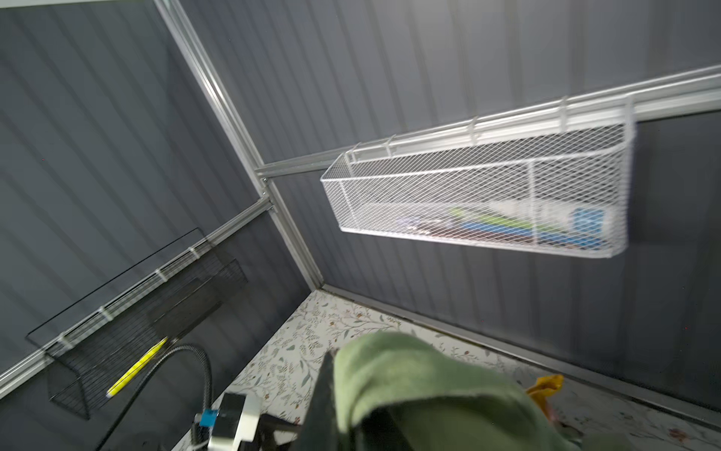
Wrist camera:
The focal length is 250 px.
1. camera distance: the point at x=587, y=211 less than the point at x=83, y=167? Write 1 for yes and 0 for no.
1
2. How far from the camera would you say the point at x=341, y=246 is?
In this image, the depth of the point at x=341, y=246 is roughly 30.8 inches.
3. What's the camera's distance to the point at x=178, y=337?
The camera sees the point at x=178, y=337 at a depth of 22.2 inches.
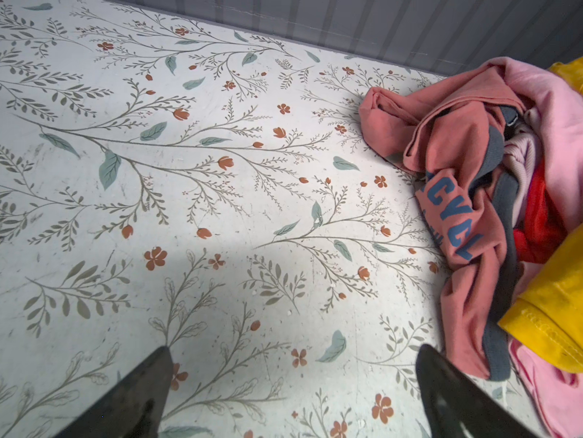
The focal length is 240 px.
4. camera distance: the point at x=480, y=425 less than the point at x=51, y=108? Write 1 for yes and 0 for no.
1
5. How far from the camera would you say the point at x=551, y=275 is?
In this image, the depth of the point at x=551, y=275 is roughly 7.2 inches.
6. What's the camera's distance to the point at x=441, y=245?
The camera sees the point at x=441, y=245 at a depth of 9.4 inches.
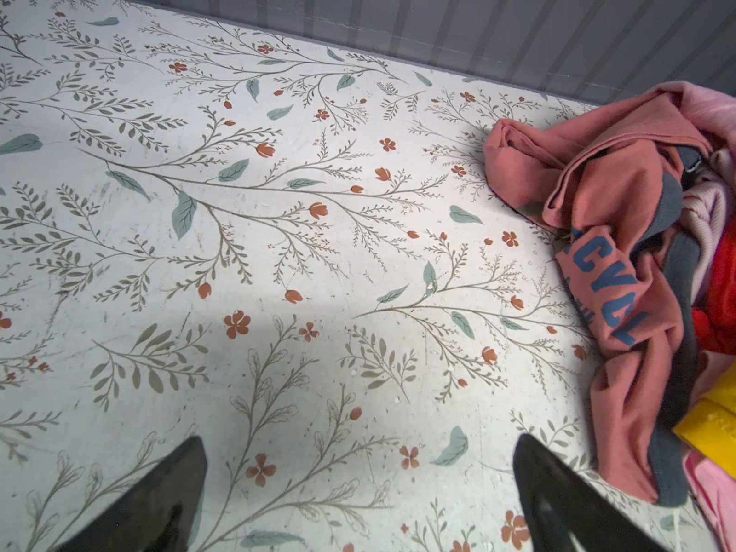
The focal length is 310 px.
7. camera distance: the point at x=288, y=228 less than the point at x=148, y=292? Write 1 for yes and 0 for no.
0
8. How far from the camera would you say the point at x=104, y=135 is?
In this image, the depth of the point at x=104, y=135 is roughly 9.2 inches.
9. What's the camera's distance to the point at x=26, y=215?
The camera sees the point at x=26, y=215 at a depth of 7.6 inches.
